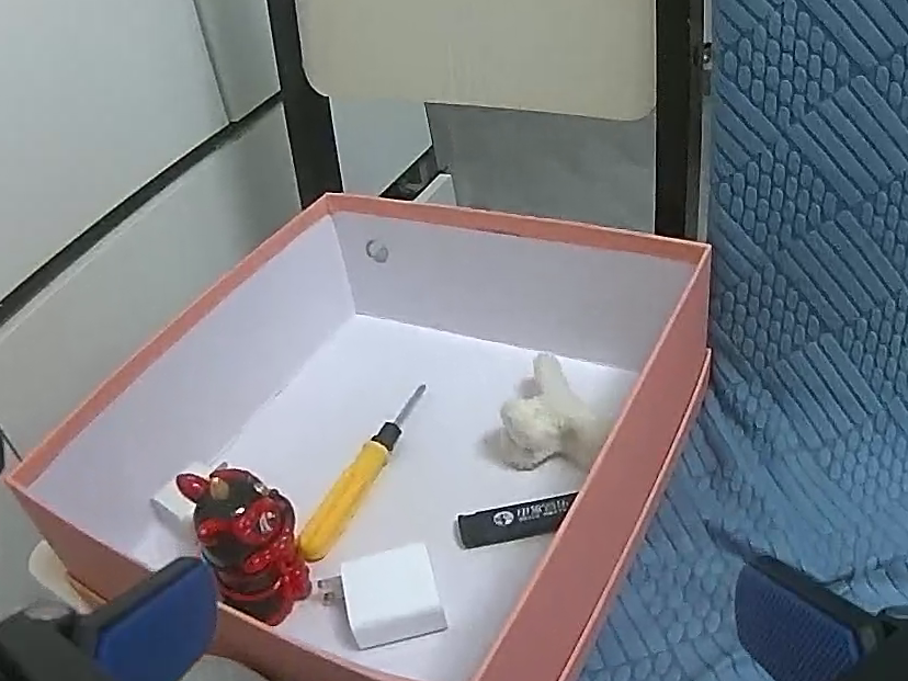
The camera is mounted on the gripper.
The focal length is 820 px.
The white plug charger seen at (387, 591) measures 0.052 m across.
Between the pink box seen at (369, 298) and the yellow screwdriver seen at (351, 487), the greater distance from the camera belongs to the pink box.
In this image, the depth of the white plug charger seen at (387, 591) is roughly 0.429 m.
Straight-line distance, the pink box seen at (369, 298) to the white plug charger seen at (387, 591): 0.291 m.
